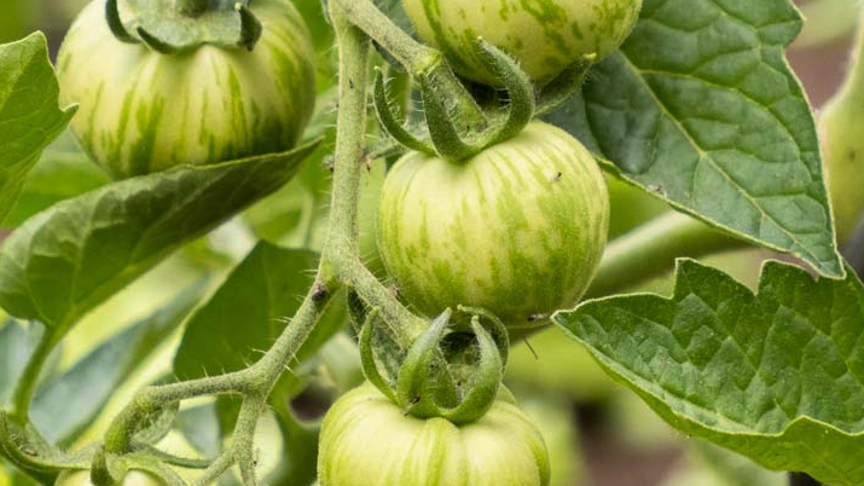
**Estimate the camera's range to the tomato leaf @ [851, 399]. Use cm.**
40.6 centimeters

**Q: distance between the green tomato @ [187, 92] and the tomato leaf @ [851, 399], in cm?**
11.4 centimeters

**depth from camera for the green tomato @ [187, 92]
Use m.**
0.401 meters

